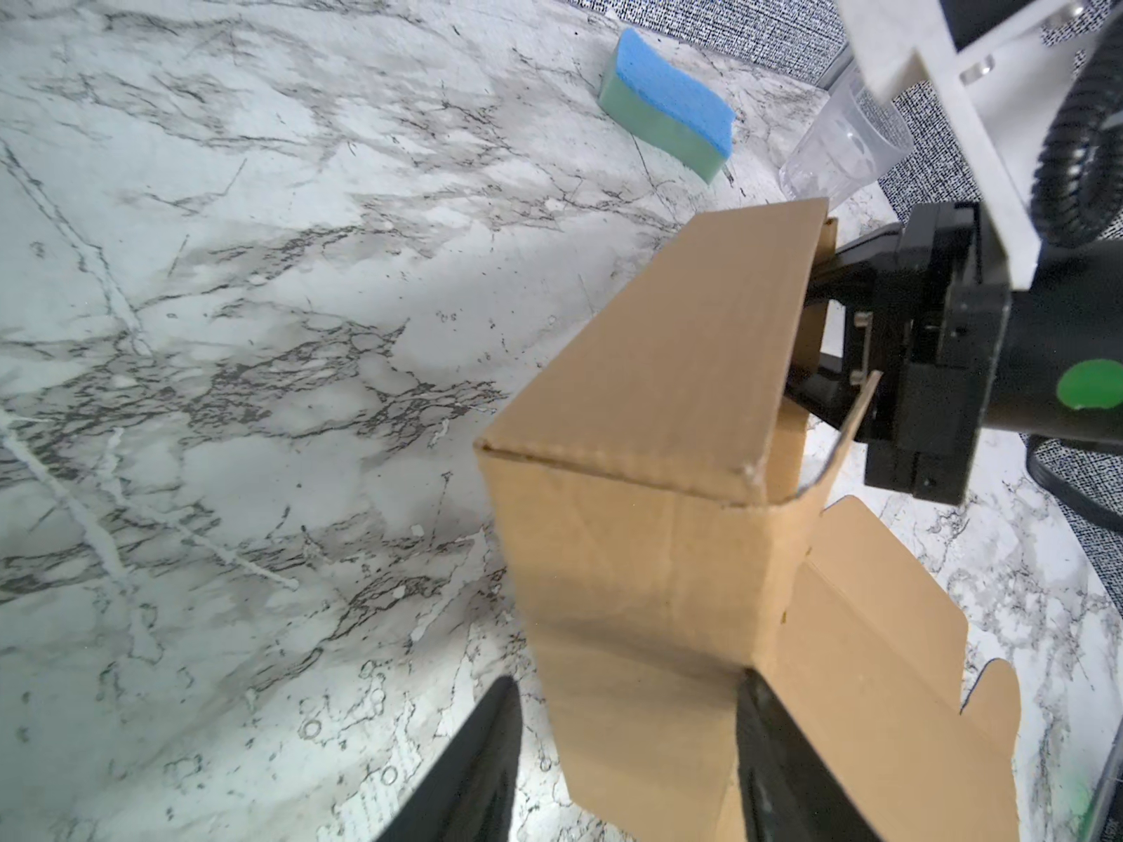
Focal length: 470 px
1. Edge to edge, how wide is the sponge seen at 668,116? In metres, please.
0.064 metres wide.
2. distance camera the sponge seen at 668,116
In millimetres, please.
364 millimetres from the camera.
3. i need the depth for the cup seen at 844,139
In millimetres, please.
Somewhere near 402 millimetres.
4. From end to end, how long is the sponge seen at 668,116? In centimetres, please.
It measures roughly 11.1 centimetres.
